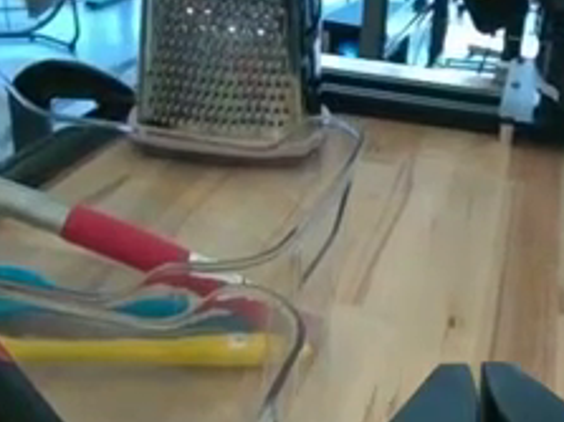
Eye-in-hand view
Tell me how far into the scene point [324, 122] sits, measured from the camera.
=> I'd estimate 66.5cm.
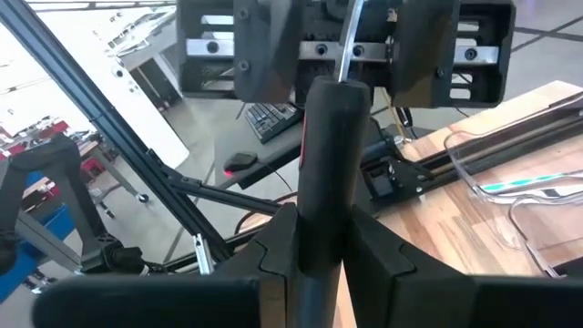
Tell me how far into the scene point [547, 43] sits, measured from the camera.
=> I'd estimate 236.3cm.
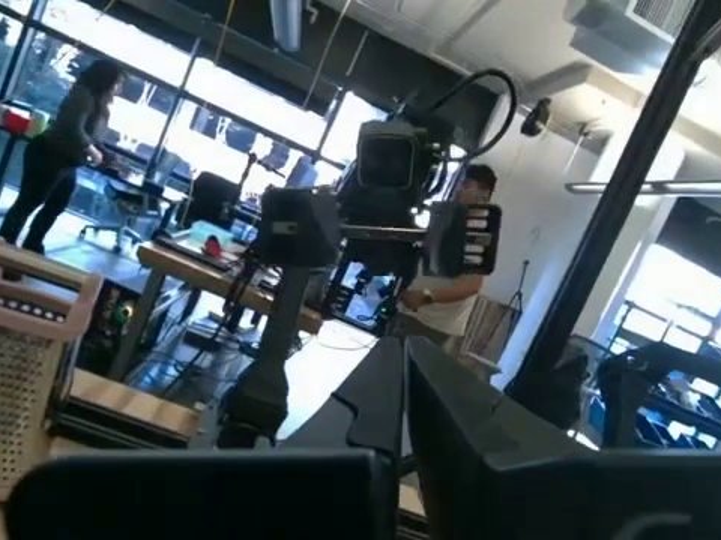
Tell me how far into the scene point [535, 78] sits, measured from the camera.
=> I'd estimate 418.2cm.
